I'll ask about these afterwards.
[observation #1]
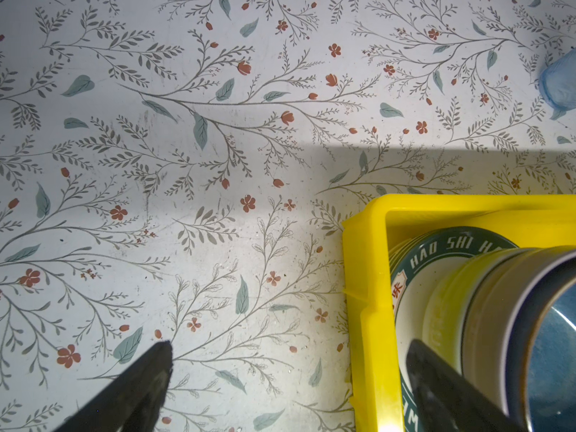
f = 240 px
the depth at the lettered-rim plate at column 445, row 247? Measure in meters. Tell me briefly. Close to 0.242 m.
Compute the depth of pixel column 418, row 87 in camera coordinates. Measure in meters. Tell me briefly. 0.316 m from the camera.
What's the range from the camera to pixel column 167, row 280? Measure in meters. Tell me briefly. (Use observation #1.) 0.239 m.
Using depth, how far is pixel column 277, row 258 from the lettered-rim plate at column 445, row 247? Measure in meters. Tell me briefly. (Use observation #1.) Close to 0.169 m.
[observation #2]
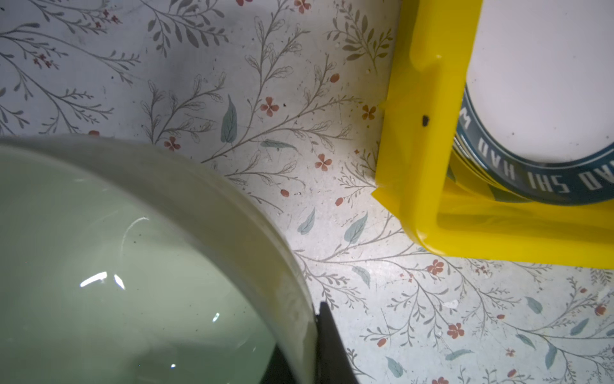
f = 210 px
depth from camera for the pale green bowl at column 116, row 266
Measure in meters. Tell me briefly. The depth is 0.124 m.
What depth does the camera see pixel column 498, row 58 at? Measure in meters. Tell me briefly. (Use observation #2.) I'd say 0.142 m.
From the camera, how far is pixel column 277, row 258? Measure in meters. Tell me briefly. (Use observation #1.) Somewhere near 0.258 m.
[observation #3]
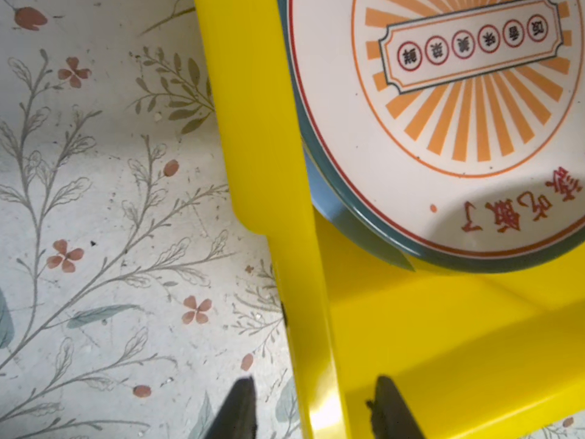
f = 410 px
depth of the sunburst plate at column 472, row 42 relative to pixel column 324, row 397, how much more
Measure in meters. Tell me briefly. 0.066 m behind.
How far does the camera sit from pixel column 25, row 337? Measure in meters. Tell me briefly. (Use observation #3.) Around 0.192 m.
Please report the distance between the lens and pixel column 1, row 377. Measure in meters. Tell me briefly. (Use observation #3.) Around 0.193 m.
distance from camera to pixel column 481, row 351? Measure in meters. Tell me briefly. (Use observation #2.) Estimated at 0.230 m.
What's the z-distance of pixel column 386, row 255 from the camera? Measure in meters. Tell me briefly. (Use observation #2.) Pixel column 386, row 255 sits about 0.207 m away.
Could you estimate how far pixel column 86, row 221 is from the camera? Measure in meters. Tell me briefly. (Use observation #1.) Somewhere near 0.235 m.
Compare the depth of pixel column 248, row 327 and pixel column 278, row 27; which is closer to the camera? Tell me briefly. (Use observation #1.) Closer: pixel column 248, row 327
